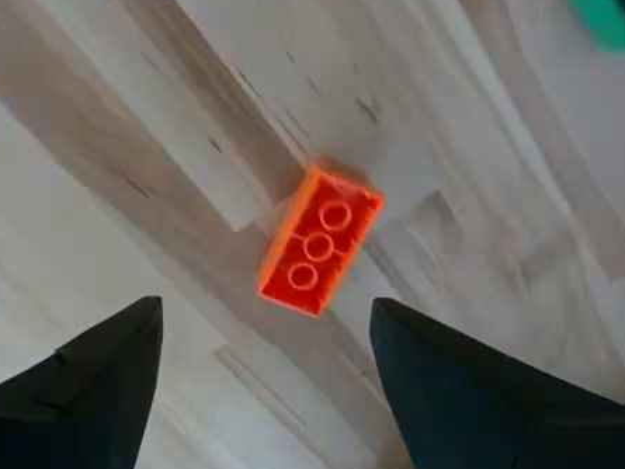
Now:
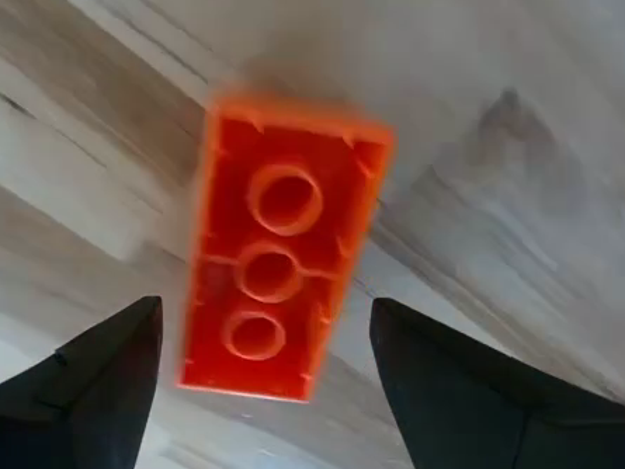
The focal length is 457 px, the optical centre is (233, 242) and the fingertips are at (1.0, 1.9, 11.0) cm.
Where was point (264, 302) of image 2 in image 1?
[313, 260]
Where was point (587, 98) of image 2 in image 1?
[471, 203]
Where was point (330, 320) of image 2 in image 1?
[340, 276]
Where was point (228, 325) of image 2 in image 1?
[292, 268]
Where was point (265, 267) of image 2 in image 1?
[317, 244]
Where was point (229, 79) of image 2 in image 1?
[315, 154]
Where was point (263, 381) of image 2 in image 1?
[300, 301]
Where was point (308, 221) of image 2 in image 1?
[342, 227]
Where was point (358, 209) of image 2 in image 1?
[364, 226]
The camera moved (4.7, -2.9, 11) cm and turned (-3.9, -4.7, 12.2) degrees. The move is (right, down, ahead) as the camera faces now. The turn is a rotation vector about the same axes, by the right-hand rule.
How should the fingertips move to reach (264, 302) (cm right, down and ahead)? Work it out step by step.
In image 1: (313, 260)
Lens distortion: small
Without the rotation = (313, 260) rotated by (3.9, 4.7, -12.2) degrees = (351, 207)
Shift in y = 207 - 302 = -95 px
Pixels from centre = 207 - 242 = -35 px
Depth = (focal length · move down - pixels from centre · move ahead) / shift = (457 · (-2.9) - (-35) · 11) / (-95) = (-1325.3 - (-385)) / (-95) = -940.3 / (-95) = 9.9 cm
Right of the camera = (x - centre x) · depth / focal length = (264 - 233) · 9.9 / 457 = 0.7 cm
Down from the camera = (y - centre y) · depth / focal length = (302 - 242) · 9.9 / 457 = 1.3 cm
From the fingertips = (right, down, depth) - fingertips = (0.7, 1.3, 9.9) - (1.0, 1.9, 11.0) = (-0.3, -0.6, -1.1) cm
If I closed now, would that point be between the fingertips? yes
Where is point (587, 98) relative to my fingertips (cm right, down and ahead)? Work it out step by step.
In image 1: (471, 203)
Lens distortion: small
Without the rotation = (471, 203) rotated by (3.9, 4.7, -12.2) degrees = (506, 112)
Shift in x = 506 - 587 = -81 px
Pixels from centre = 506 - 233 = 273 px
Depth = (focal length · move right - pixels from centre · move ahead) / shift = (457 · 4.7 - 273 · 11) / (-81) = (2147.9 - 3003) / (-81) = -855.1 / (-81) = 10.6 cm
Right of the camera ≈ 8.4 cm
Down from the camera ≈ -3.3 cm
From the fingertips = (right, down, depth) - fingertips = (8.4, -3.3, 10.6) - (1.0, 1.9, 11.0) = (7.4, -5.2, -0.4) cm
If I closed now, would that point be between the fingertips? no
